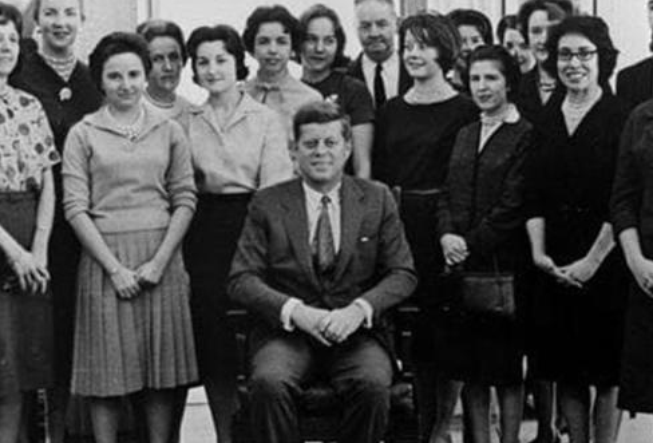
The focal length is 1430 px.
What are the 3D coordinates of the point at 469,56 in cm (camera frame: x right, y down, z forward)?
(52, -60, 529)

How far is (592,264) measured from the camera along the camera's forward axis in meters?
4.62

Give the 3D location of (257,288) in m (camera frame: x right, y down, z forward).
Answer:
(-0.21, 0.20, 4.39)

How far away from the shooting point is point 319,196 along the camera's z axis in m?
4.54

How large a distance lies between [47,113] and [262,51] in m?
0.79

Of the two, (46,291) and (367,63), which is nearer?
(46,291)

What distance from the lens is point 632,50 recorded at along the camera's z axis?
16.7 ft

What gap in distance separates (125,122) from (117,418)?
1.00m

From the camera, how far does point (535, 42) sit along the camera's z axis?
17.4ft

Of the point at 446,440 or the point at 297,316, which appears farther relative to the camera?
the point at 446,440

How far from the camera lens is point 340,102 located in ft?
16.8

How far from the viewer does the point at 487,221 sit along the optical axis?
4802 mm

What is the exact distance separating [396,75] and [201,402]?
170 cm

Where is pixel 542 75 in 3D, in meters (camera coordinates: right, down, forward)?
(0.75, -0.51, 5.04)

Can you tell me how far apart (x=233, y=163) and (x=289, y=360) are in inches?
33.0

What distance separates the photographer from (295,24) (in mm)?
5033

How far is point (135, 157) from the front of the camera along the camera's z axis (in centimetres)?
469

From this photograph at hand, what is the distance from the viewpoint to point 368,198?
4.54m

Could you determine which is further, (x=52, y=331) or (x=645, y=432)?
(x=645, y=432)

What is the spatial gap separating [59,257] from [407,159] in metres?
1.25

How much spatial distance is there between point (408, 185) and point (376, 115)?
302mm
